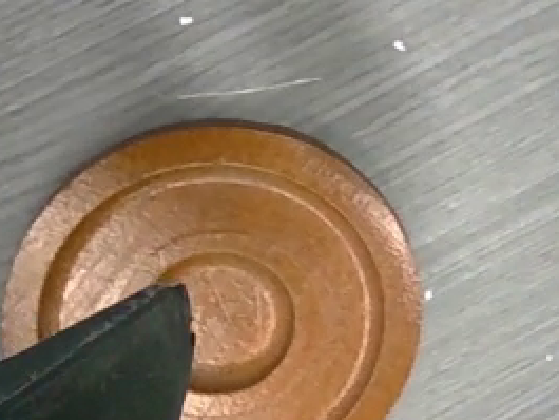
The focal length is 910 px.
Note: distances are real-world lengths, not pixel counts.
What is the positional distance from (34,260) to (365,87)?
0.096 meters

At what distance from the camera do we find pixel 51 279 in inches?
9.87

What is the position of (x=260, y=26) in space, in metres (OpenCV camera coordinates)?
(-0.004, -0.048, 0.244)

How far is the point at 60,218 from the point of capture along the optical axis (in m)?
0.245

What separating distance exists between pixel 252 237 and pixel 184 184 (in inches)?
0.89

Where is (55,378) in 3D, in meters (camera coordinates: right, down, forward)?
(-0.024, 0.019, 0.110)

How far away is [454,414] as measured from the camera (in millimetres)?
278

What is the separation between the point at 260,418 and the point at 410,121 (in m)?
0.094

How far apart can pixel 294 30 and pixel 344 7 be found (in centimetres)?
1.5

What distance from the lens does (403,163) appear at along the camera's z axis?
10.08 inches

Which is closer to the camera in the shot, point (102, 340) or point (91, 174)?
point (102, 340)

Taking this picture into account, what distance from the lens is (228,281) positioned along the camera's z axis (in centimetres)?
25.7

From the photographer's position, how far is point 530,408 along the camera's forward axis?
28.0 centimetres

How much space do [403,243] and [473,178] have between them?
0.029 metres

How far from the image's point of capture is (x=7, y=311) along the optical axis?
25.1cm

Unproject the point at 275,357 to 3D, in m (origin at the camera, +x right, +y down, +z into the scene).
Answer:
(0.000, 0.041, 0.263)

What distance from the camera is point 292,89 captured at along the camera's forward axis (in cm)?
24.9

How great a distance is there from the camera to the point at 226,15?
243 mm
